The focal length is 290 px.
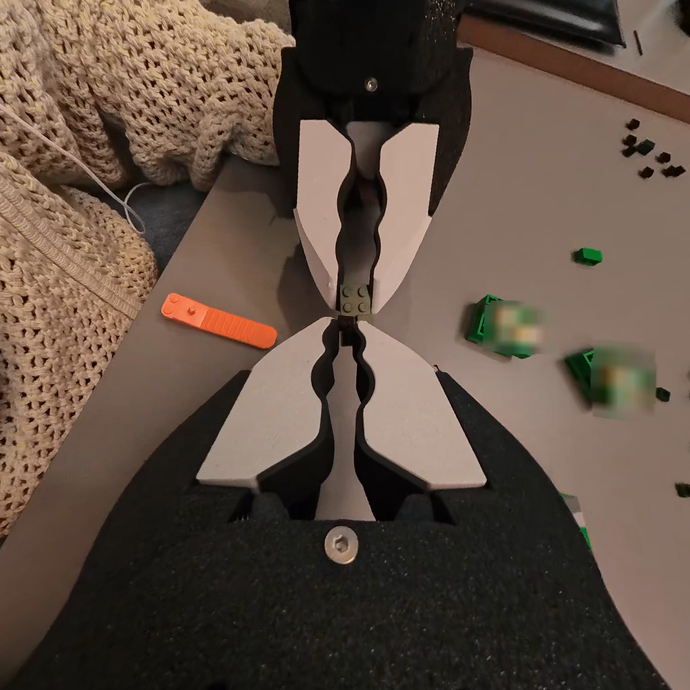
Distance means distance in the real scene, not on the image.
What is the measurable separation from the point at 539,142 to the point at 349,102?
0.24m

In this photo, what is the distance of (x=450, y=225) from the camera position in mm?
238

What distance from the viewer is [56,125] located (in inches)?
7.58

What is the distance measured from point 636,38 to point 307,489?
1.766 ft

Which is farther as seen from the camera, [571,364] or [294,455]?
[571,364]

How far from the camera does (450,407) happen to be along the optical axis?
3.22 inches

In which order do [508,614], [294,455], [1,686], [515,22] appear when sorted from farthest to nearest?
[515,22], [1,686], [294,455], [508,614]

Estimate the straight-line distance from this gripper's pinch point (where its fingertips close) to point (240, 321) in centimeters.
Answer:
8.4

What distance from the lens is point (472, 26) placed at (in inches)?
11.51

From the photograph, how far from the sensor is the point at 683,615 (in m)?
0.18

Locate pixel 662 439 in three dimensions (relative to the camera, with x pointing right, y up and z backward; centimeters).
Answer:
(22.8, -6.8, -20.8)

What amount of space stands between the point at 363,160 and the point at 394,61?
0.04 metres

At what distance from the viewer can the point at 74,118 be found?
0.22m

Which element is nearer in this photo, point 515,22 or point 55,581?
point 55,581

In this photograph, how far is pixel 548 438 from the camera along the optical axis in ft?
0.65

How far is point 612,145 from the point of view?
0.941ft

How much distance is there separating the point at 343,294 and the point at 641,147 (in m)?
0.36

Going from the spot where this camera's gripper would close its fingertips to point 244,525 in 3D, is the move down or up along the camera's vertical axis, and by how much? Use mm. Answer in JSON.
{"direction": "down", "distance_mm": 42}

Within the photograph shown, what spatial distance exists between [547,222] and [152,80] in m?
0.33

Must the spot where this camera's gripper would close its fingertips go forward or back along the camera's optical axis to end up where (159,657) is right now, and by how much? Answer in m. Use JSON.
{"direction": "back", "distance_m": 0.105}

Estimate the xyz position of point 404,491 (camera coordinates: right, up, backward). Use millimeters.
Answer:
(14, -34, -66)

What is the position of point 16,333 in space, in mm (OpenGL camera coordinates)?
(-180, 6, -159)

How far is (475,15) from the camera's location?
28.7cm

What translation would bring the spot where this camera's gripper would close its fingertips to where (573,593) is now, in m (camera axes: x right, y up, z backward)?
(0.037, -0.051, 0.096)

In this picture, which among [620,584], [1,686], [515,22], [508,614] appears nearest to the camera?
[508,614]

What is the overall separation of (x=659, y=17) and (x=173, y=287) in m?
0.59

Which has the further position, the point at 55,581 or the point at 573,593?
the point at 55,581
